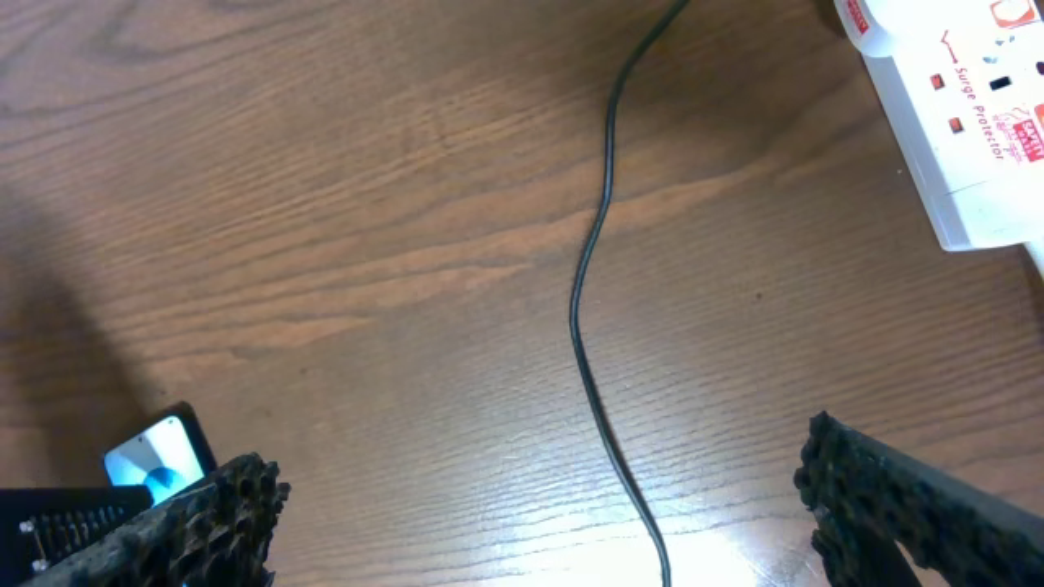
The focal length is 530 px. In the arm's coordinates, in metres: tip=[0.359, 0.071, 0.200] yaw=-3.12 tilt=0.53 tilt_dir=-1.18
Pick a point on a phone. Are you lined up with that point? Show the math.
Phone: at (160, 462)
Spot straight below the gripper: (594, 377)
Gap right in the image ≈ -0.284 m
Gap up in the image ≈ -0.064 m
Image right, in the arm's axes = (cos(yaw), sin(yaw)) = (cos(-3.12), sin(-3.12)) = (-1.000, -0.022)
Image up, in the arm's axes = (-sin(yaw), cos(yaw)) = (0.022, -1.000)
Move = gap right * image right + gap up * image up = -0.284 * (-1.000, -0.022) + (-0.064) * (0.022, -1.000) = (0.283, 0.070) m
Goal = tip + move = (0.359, 0.071) + (0.283, 0.070) = (0.642, 0.141) m
Length of the move = sqrt(0.283^2 + 0.070^2) = 0.292 m
Lined up (within 0.02 m)? 0.292 >= 0.02, so no
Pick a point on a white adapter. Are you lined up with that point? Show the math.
White adapter: at (951, 49)
Spot straight below the gripper: (594, 377)
Gap right in the image ≈ 0.165 m
Gap up in the image ≈ 0.156 m
Image right, in the arm's axes = (cos(yaw), sin(yaw)) = (cos(-3.12), sin(-3.12)) = (-1.000, -0.022)
Image up, in the arm's axes = (-sin(yaw), cos(yaw)) = (0.022, -1.000)
Move = gap right * image right + gap up * image up = 0.165 * (-1.000, -0.022) + 0.156 * (0.022, -1.000) = (-0.162, -0.160) m
Goal = tip + move = (0.359, 0.071) + (-0.162, -0.160) = (0.197, -0.089) m
Length of the move = sqrt((-0.162)^2 + (-0.160)^2) = 0.228 m
Lined up (within 0.02 m)? 0.228 >= 0.02, so no
